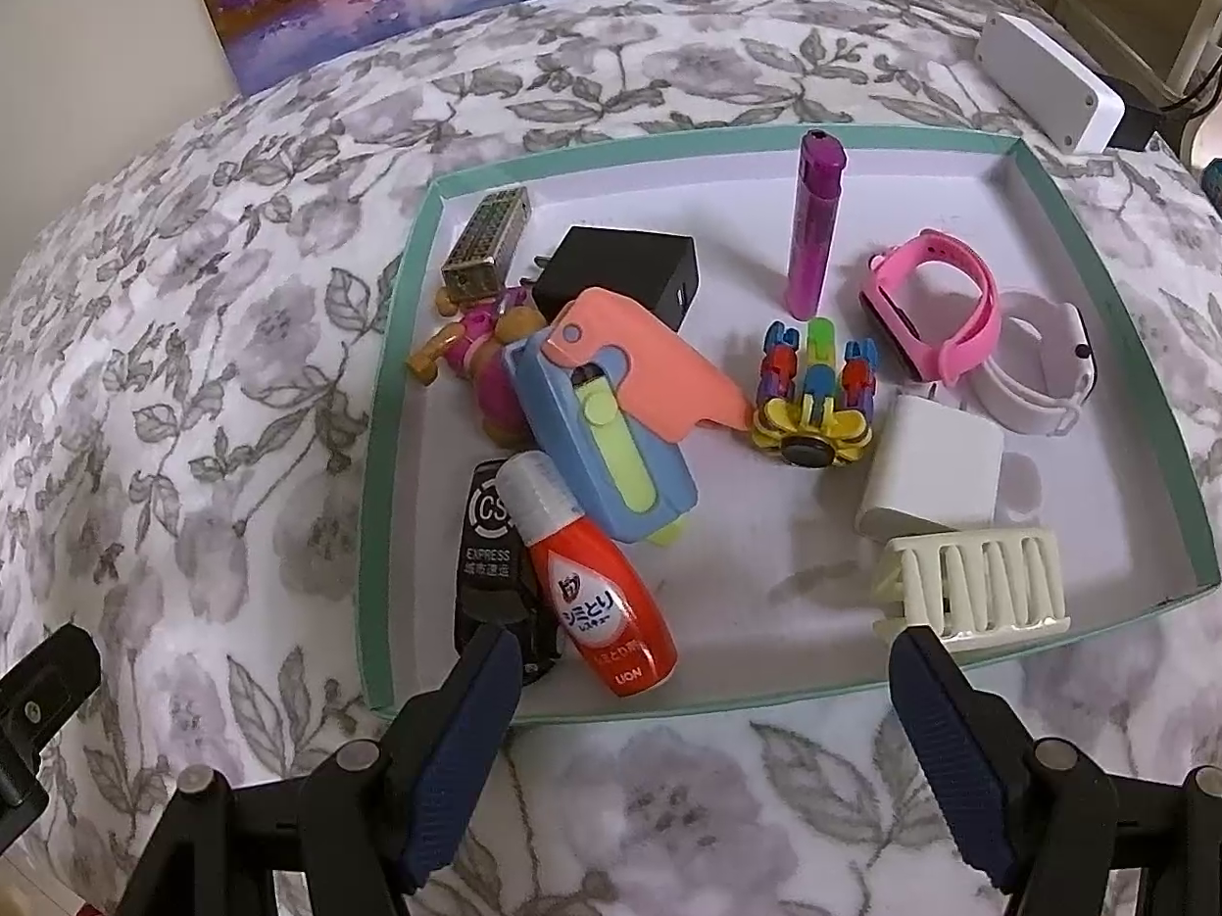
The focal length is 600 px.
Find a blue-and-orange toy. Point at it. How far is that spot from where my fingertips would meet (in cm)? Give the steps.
Where the fingertips would meet: at (705, 643), depth ~ 12.9 cm
Blue-and-orange toy: at (814, 425), depth ~ 17.1 cm
Forward = object depth - fingertip depth = 17.1 - 12.9 = 4.2 cm
Right of the fingertips ~ 3.2 cm
Down from the fingertips ~ -5.1 cm
Straight-line distance = sqrt(forward**2 + right**2 + down**2) = sqrt(4.2**2 + 3.2**2 + (-5.1)**2) = 7.3 cm
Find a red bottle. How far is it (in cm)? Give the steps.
Pixel: (597, 593)
Edges: (506, 461), (656, 685)
Span in the image = sqrt((656 - 506)**2 + (685 - 461)**2) = 270 px
Actual span ~ 7.5 cm
Distance = focal length * actual span / span in the image = 600 * 7.5 / 270 = 16.7 cm
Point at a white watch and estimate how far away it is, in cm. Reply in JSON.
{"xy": [1038, 411], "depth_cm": 18.6}
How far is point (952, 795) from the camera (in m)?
0.08
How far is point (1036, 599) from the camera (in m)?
0.14
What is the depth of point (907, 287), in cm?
23.0
